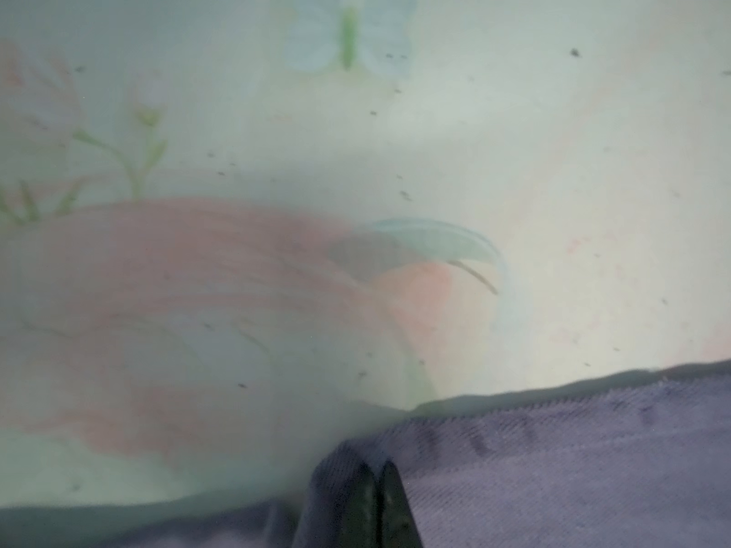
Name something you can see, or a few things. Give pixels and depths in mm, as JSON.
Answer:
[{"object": "cloth", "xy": [612, 451], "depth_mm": 94}]

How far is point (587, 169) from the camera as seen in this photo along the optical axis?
9.6 centimetres

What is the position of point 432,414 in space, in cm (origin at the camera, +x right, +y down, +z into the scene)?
(2.2, 4.3, 9.7)

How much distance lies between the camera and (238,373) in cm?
9.8

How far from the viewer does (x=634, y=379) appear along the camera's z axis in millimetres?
96

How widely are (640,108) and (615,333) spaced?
6.8 cm

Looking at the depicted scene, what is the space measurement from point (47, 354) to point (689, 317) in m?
0.205

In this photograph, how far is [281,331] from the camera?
0.098 meters

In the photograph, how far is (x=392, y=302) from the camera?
0.319 feet

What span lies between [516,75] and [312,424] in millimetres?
122

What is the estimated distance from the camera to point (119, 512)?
9.9cm

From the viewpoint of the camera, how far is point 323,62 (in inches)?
3.82

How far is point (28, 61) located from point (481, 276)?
14.9 cm

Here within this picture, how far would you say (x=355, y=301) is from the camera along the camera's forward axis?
0.320 feet

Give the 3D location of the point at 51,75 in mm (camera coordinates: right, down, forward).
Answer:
(-93, -55, 98)
